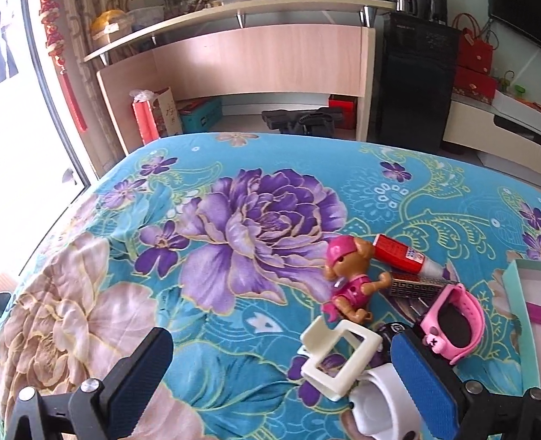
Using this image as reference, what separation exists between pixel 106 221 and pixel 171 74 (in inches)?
57.47

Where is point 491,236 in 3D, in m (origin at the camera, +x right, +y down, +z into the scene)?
(0.272, 0.010, 0.241)

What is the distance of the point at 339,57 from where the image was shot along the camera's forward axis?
1115mm

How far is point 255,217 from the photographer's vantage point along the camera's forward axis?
29.5cm

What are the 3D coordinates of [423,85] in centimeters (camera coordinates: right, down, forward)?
(67.5, -63.7, 93.1)

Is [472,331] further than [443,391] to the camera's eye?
Yes

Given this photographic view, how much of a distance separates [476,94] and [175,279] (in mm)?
1593

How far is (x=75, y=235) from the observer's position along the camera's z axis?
0.292 m

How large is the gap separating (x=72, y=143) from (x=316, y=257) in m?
1.537

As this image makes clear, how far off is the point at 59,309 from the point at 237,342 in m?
0.215

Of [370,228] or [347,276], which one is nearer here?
[347,276]

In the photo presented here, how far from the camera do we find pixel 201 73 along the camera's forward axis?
1.346 meters

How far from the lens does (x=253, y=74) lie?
1.301 metres

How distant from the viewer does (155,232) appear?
279 mm

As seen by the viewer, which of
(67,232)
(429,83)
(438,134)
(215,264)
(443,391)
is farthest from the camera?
(438,134)

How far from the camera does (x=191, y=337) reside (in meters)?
0.194

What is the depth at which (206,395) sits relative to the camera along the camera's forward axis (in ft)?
0.516

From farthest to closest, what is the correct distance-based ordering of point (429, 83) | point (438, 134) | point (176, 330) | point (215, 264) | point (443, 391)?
point (438, 134)
point (429, 83)
point (215, 264)
point (176, 330)
point (443, 391)

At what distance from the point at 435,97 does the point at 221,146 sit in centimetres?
108.3

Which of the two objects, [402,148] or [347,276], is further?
[402,148]

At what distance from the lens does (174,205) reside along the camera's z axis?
32.1cm

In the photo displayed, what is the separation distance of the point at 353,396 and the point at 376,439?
38 mm

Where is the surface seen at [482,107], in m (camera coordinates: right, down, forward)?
(1.048, -0.618, 0.917)
